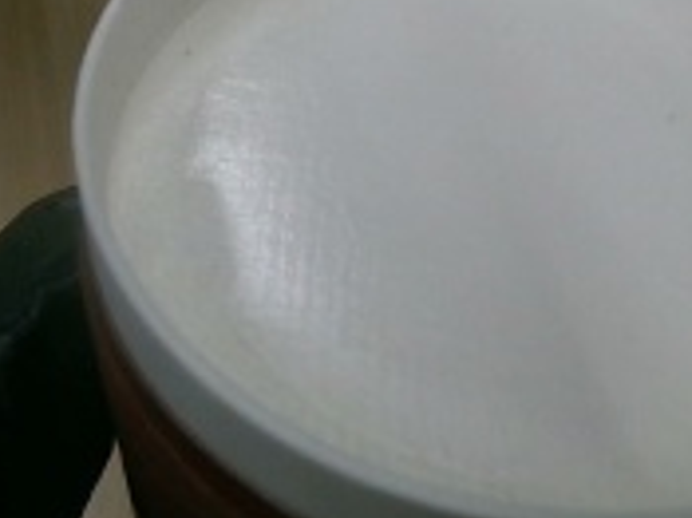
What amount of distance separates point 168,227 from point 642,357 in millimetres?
39

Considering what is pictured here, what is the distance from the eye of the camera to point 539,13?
8.3 centimetres

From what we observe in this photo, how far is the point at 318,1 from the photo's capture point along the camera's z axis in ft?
0.271

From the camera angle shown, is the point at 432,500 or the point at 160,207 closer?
the point at 432,500

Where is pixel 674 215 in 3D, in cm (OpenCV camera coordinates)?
(2.8, -0.4, 7.2)

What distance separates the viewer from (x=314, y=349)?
0.215 ft

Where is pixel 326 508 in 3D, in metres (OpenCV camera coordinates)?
(-0.001, 0.015, 0.053)

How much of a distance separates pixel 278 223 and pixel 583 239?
0.99 inches

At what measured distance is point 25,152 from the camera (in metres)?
0.307

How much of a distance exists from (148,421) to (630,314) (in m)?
0.037

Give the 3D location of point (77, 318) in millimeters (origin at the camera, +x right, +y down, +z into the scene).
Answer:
(-24, 5, 77)

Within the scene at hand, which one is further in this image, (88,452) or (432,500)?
(88,452)

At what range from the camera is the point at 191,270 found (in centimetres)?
6.8

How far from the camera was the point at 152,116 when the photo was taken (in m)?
0.076

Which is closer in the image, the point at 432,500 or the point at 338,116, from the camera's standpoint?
the point at 432,500

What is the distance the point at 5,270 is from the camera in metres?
0.077

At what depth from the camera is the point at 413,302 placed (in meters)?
0.067

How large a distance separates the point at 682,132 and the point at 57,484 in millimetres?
64

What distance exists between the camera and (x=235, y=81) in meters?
0.078

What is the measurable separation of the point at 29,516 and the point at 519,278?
4.5 centimetres

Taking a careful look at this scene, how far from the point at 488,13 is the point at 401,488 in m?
0.051
